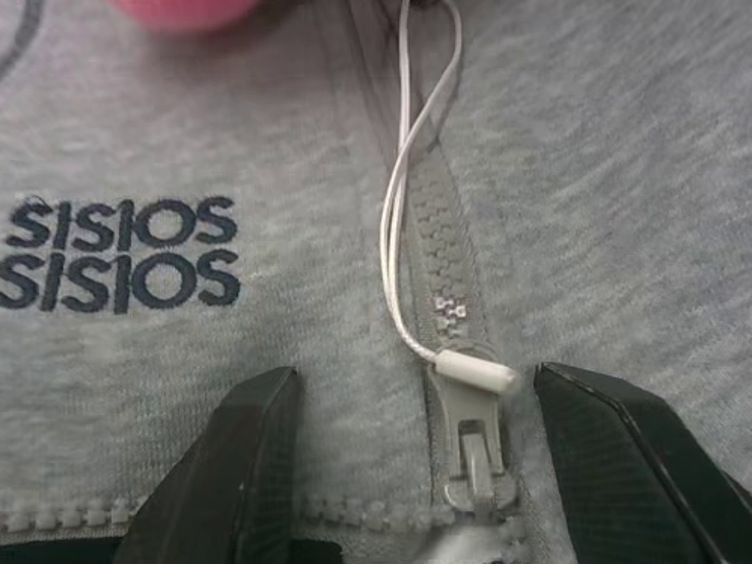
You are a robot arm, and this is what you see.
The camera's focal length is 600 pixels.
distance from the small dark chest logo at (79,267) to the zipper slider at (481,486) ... 8.2 cm.
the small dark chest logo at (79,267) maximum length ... 4.3 cm.
